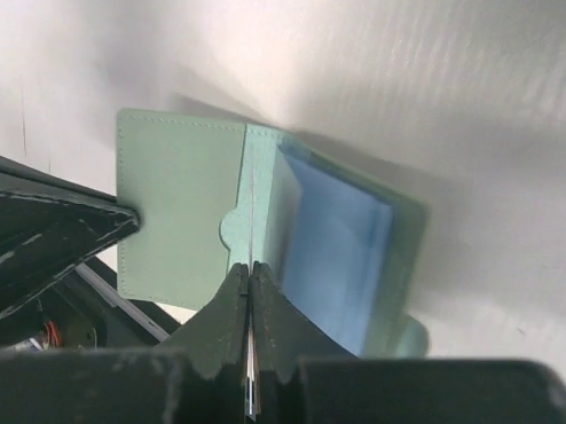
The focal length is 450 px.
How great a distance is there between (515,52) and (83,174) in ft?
0.869

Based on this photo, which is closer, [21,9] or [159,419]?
[159,419]

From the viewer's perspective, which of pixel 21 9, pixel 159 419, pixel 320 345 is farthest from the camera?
pixel 21 9

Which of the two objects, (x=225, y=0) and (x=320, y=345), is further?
(x=225, y=0)

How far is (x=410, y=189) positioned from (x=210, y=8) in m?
0.126

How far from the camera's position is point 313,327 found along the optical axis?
91 mm

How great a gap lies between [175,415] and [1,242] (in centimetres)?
18.1

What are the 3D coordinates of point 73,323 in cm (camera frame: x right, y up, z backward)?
(-16.7, -8.9, -34.1)

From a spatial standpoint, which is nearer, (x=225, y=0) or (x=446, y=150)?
(x=446, y=150)

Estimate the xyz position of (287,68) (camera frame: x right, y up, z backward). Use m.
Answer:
(0.001, 0.062, -0.193)

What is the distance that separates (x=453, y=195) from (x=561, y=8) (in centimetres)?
6.4

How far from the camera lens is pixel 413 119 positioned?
168mm

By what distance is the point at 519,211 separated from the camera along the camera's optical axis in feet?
0.502

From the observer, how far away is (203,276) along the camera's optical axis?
8.70 inches

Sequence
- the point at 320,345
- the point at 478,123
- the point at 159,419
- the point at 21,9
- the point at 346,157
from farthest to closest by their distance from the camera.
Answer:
the point at 21,9, the point at 346,157, the point at 478,123, the point at 320,345, the point at 159,419

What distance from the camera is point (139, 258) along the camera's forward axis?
220 millimetres

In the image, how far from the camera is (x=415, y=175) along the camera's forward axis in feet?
0.562

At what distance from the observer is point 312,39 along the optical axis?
0.184 m

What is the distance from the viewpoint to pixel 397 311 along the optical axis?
18.6 centimetres

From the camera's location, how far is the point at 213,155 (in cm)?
19.8

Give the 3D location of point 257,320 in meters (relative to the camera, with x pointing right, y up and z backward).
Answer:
(-0.006, -0.023, -0.096)

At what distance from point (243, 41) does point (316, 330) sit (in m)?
0.155

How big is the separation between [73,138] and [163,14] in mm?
120
